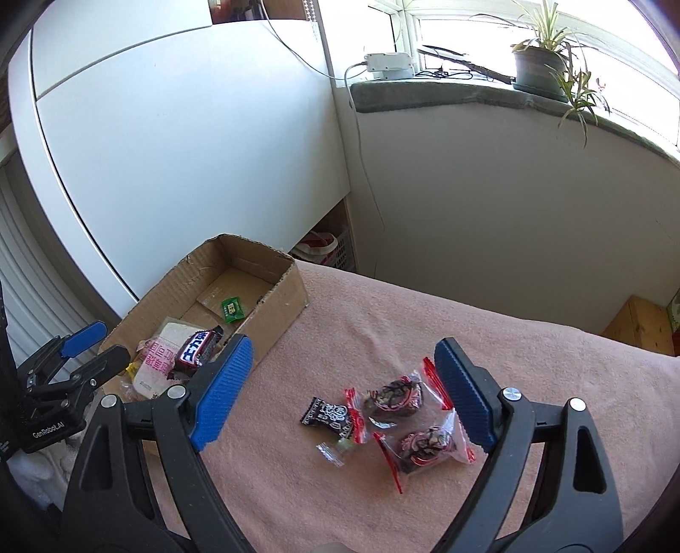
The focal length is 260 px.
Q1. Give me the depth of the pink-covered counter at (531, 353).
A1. 19.8 cm

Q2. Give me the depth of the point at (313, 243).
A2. 79.8 cm

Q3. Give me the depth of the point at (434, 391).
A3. 17.6 cm

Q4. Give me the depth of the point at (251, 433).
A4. 19.5 cm

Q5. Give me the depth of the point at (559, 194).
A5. 41.4 cm

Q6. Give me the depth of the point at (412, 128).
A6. 52.7 cm

